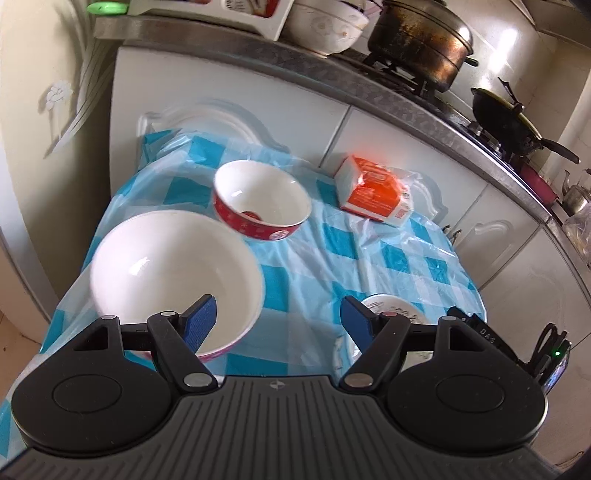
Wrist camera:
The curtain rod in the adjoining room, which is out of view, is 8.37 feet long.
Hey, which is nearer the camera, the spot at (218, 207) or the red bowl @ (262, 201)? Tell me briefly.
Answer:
The spot at (218, 207), it seems.
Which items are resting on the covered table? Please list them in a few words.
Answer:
Two bowls, a plate, an orange-and-white box
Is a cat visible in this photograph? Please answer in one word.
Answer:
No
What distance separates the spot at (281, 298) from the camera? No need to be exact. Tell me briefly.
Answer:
Estimated at 28 cm.
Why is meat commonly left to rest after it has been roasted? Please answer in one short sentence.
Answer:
Resting helps the meat retain its juices when it is cut.
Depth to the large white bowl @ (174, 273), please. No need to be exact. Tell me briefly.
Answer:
Approximately 22 cm.
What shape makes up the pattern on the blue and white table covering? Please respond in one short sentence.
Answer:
The pattern is made up of squares.
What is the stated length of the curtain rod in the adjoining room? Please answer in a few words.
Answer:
8.37 feet
